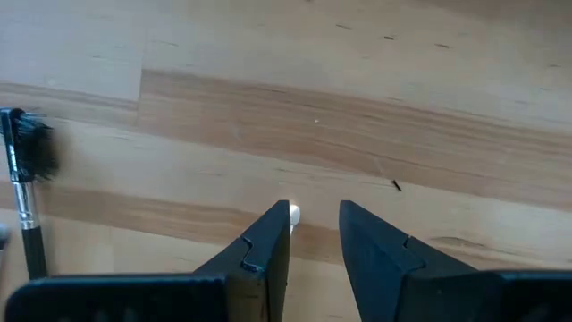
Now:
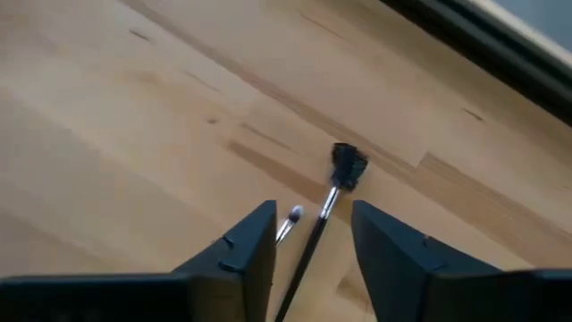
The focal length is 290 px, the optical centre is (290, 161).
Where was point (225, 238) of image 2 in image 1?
on the gripper
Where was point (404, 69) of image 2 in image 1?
out of view
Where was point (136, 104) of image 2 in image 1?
out of view
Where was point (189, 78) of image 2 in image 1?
out of view
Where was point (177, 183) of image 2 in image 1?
out of view
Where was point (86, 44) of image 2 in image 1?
out of view
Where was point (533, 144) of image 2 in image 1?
out of view
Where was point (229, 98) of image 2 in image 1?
out of view
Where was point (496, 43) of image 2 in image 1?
out of view
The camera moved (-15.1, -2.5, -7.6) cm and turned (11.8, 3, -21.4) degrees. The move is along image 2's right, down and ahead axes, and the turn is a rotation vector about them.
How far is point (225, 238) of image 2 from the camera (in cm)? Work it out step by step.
Match in image 1: it moves with the camera, so can't triangulate
Depth by eye ≈ 7.3 cm
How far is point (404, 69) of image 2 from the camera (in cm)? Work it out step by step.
Match in image 1: out of view, so can't triangulate
Depth by eye ≈ 19.5 cm
